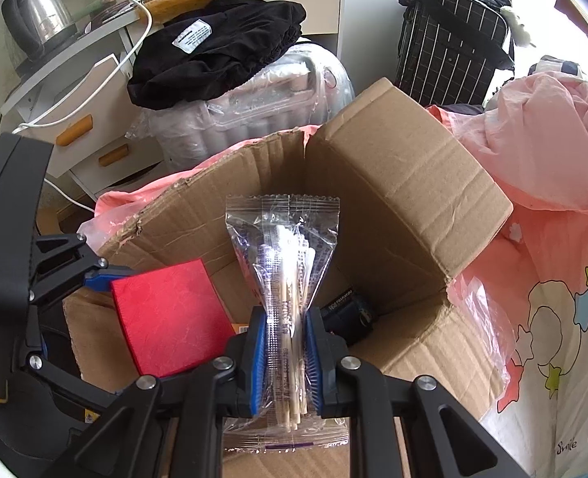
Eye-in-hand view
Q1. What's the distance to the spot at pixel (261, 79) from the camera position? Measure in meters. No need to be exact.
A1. Approximately 0.31m.

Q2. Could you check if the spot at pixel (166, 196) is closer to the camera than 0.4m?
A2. Yes.

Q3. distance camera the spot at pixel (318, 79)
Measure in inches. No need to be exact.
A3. I'd estimate 14in.

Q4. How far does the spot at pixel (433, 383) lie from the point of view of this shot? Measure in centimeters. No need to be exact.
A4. It's 6cm away.

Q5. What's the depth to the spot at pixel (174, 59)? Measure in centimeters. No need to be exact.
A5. That's 25cm.

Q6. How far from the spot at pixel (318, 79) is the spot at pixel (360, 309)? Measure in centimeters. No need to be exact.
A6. They're about 34cm apart.

